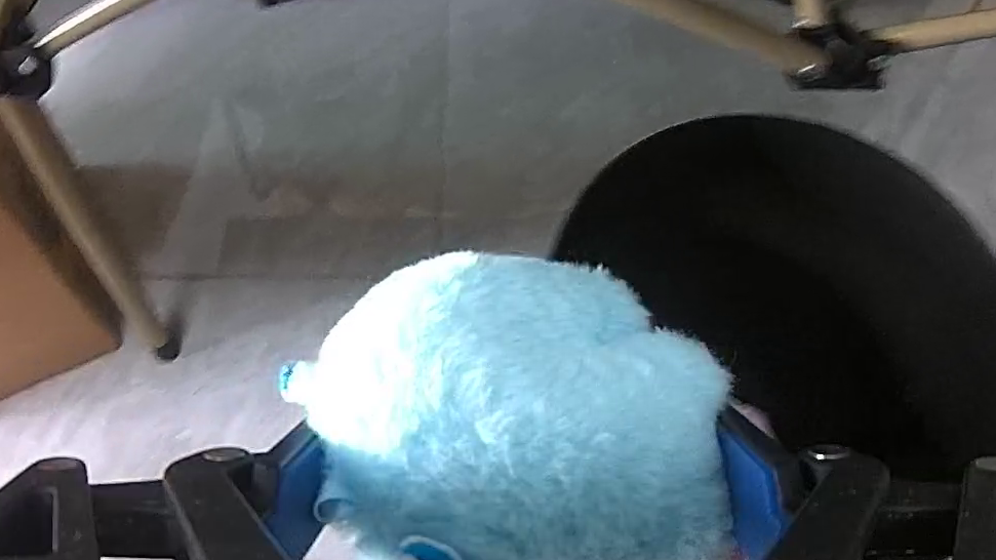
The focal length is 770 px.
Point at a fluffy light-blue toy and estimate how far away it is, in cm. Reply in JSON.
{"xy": [515, 435], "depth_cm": 11.5}
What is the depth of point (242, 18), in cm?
78.5
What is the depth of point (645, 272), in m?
0.416
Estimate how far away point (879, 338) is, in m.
0.398
